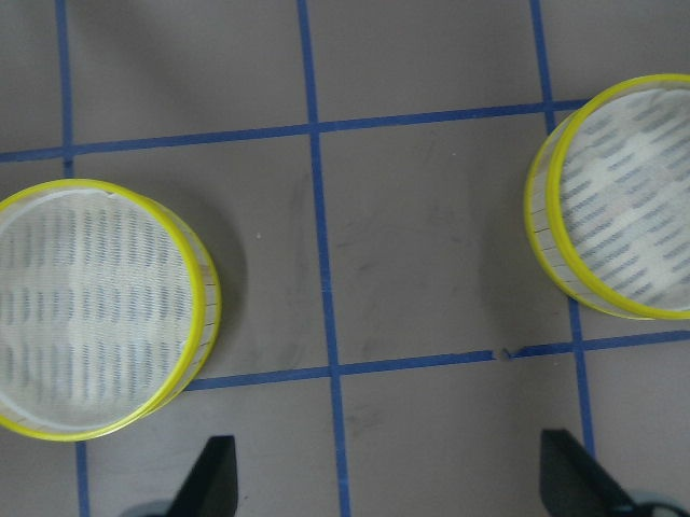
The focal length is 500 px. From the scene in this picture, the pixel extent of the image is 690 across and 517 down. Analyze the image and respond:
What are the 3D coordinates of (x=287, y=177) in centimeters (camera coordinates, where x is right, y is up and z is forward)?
(-6.3, 7.7, 48.8)

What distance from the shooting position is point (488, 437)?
1.562ft

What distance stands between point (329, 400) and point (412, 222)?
189 millimetres

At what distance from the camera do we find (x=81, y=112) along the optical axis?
48.7 cm

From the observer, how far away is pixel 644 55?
0.503 metres

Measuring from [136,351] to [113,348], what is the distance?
0.066 feet

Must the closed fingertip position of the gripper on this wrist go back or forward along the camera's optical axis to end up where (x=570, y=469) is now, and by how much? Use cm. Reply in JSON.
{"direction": "back", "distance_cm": 3.5}

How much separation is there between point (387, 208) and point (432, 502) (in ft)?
0.932

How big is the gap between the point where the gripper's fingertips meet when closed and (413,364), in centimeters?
32.7

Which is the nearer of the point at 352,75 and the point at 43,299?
the point at 43,299

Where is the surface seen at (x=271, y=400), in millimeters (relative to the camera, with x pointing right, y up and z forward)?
(-77, -138, 474)

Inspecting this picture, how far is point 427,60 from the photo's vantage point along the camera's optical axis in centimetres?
49.9

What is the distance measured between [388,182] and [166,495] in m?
0.365

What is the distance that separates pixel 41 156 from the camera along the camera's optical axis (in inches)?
18.99

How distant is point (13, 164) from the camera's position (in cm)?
48.1

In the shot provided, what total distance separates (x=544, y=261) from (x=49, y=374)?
46.5 centimetres

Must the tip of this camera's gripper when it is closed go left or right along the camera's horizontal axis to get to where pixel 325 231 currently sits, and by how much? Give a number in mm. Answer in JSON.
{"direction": "left", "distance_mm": 37}

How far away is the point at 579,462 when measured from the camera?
0.405 ft

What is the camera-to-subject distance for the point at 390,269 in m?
0.485

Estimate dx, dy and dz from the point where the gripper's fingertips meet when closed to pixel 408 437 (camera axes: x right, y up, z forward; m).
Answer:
(0.043, -0.114, 0.315)

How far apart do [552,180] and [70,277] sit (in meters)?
0.435

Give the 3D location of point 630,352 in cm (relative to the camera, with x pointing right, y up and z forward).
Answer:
(27.2, -9.5, 48.4)

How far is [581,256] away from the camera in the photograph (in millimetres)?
466

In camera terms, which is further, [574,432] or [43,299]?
[574,432]
